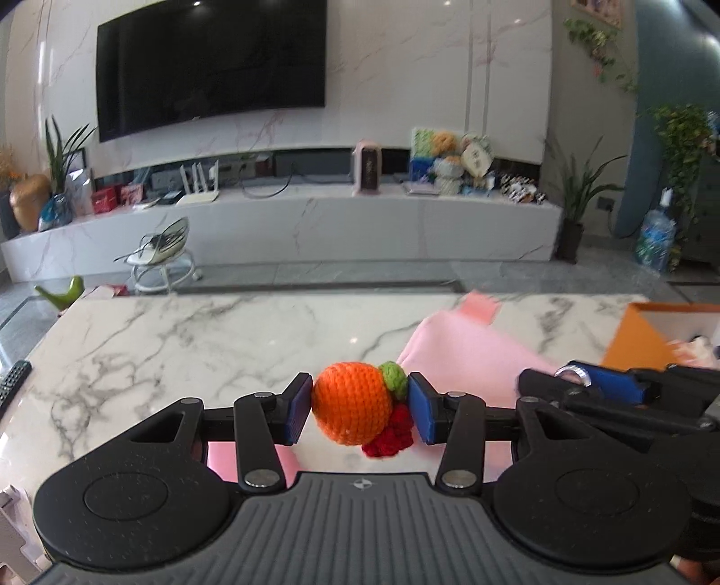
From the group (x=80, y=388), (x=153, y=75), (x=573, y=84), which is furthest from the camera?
(x=573, y=84)

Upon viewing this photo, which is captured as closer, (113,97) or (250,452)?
(250,452)

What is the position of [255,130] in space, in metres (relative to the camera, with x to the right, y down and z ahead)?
(-0.520, -0.834, 1.431)

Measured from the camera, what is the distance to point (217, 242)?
144.1 centimetres

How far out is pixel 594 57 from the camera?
123.3 centimetres

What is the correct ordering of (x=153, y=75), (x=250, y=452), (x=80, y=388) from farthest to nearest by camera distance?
1. (x=153, y=75)
2. (x=80, y=388)
3. (x=250, y=452)

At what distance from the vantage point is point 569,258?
1650 millimetres

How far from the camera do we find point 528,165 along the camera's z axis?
1613 millimetres

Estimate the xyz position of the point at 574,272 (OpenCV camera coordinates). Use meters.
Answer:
(1.153, -0.156, 1.553)

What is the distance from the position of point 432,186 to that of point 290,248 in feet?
2.449

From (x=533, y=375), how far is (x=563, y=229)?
187.2cm

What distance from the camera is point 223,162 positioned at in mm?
1488

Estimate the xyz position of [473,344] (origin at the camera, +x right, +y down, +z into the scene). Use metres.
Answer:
(0.067, 0.026, 0.194)

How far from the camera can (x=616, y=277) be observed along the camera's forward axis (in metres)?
1.530

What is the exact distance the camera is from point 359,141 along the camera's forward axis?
1.509 metres

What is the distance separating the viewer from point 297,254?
1.512 meters

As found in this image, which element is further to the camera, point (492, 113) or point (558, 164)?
point (558, 164)

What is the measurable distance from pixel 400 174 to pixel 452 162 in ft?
0.993

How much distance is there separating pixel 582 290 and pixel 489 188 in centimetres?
69.5

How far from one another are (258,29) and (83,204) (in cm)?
136.8

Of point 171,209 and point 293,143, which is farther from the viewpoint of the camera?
point 293,143

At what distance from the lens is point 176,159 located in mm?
1447

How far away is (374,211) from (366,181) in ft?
0.456
